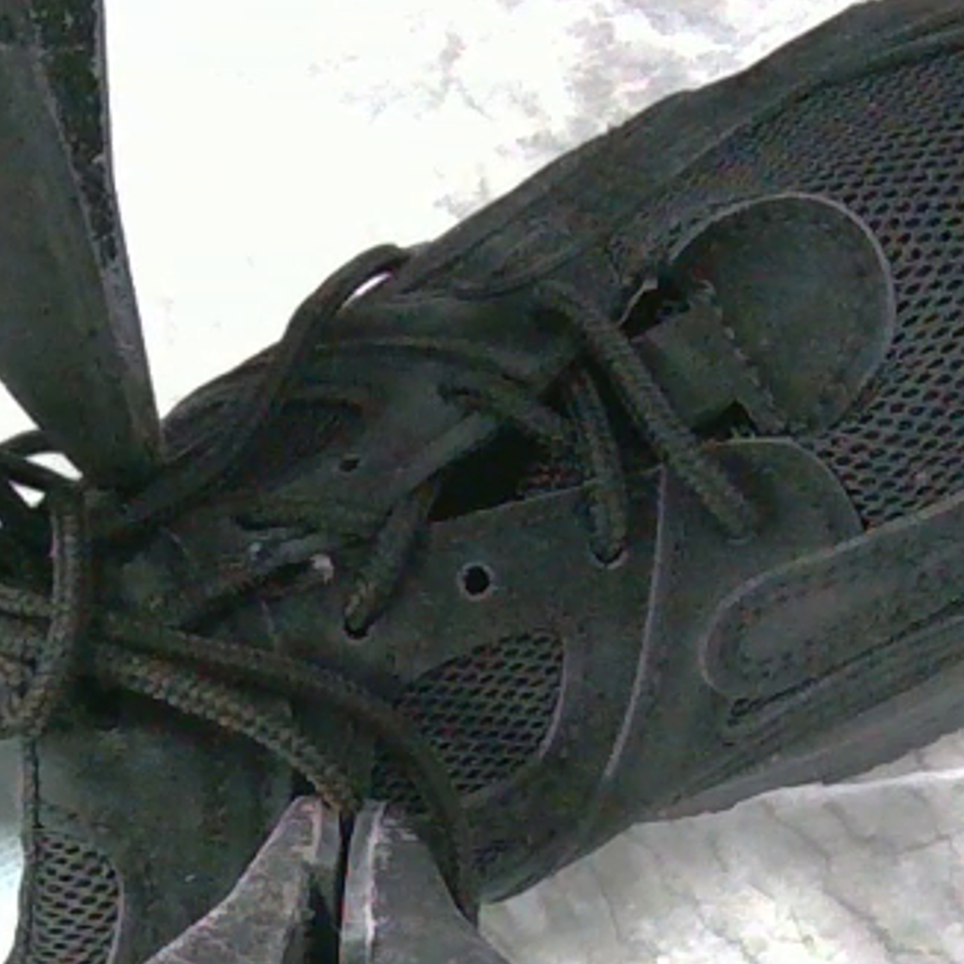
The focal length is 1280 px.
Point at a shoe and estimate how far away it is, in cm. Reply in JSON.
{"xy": [694, 473], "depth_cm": 14.2}
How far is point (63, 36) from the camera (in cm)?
12.6
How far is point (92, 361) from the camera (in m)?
0.147
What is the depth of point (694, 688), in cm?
15.3
